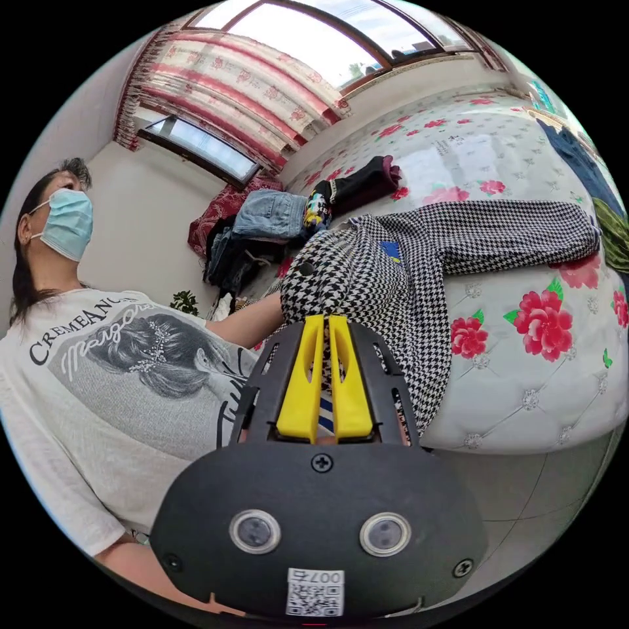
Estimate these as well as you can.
Q: Report the depth difference of the surface at (324, 224) with respect to the surface at (317, 450). Round it.
A: 73 cm
Q: Say the depth of the surface at (280, 458). Round it.
A: 5 cm
Q: Is the surface at (299, 235) or the surface at (260, 434) the nearer one?
A: the surface at (260, 434)
Q: Tell me the distance from the viewpoint to the surface at (346, 477). Round it.
A: 4 cm
